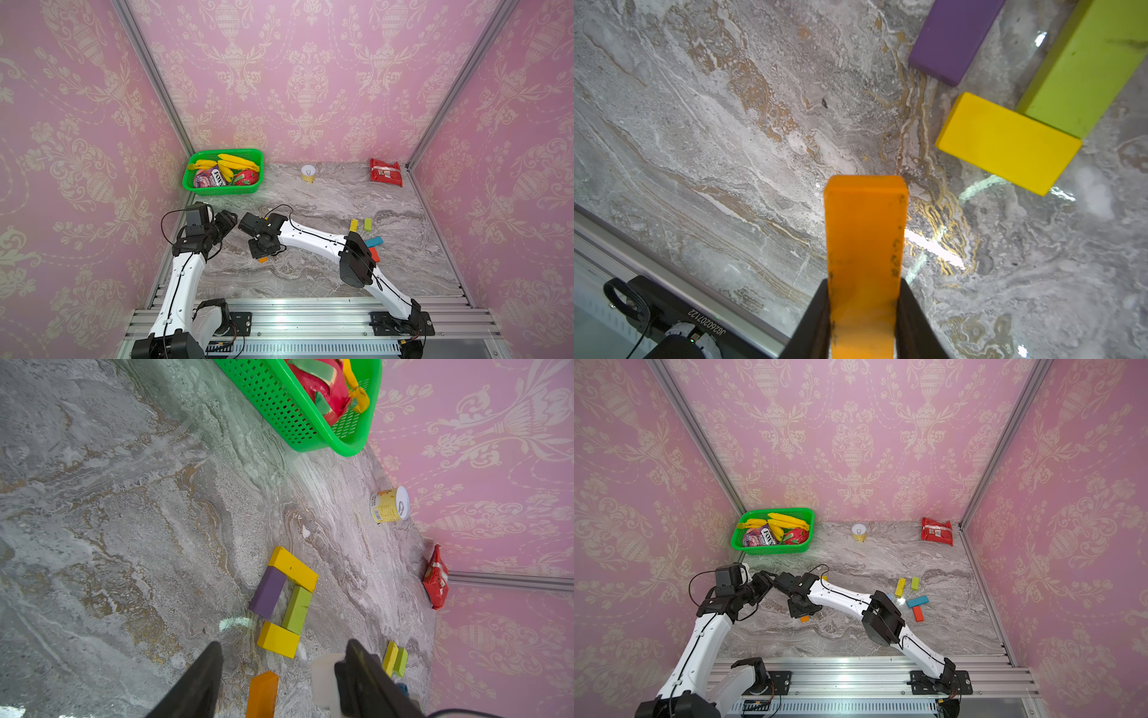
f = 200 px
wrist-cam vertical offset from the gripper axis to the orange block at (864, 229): Up by 4 centimetres.
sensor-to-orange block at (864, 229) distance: 7 centimetres.
